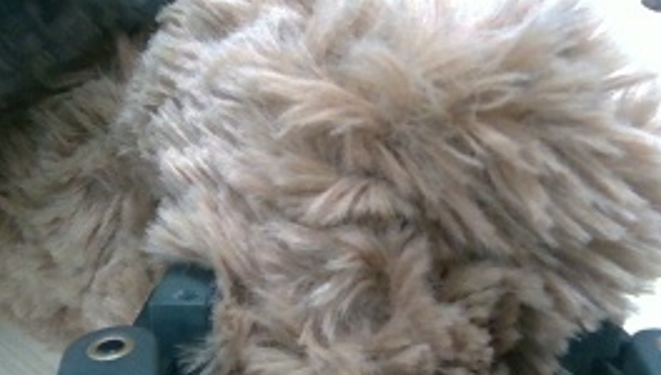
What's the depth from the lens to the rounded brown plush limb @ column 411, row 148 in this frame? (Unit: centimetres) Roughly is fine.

~7 cm

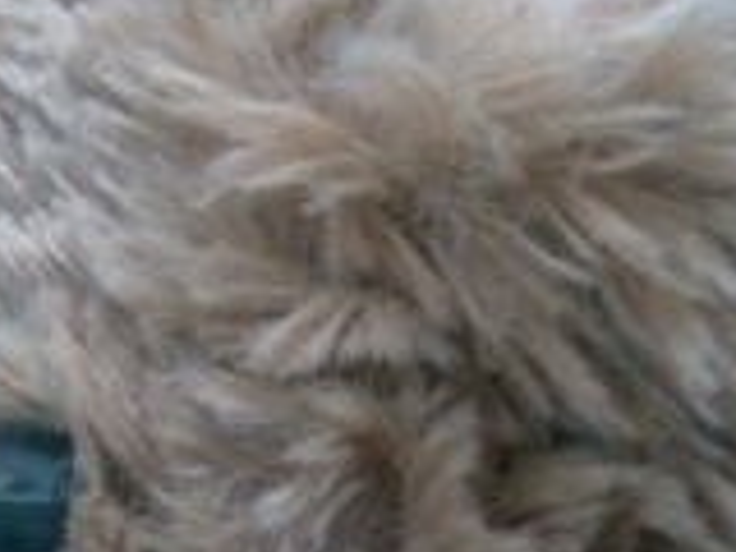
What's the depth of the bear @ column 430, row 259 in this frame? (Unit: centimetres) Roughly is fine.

~7 cm

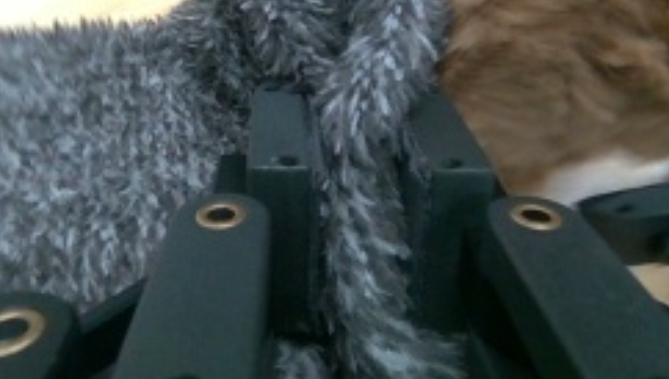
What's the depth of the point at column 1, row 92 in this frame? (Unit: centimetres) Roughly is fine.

~16 cm

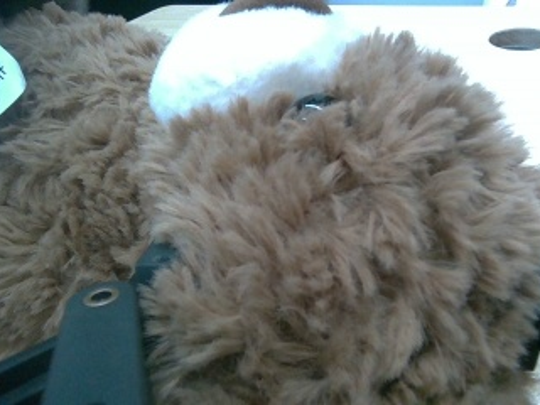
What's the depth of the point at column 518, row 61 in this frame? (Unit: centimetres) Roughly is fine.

~27 cm

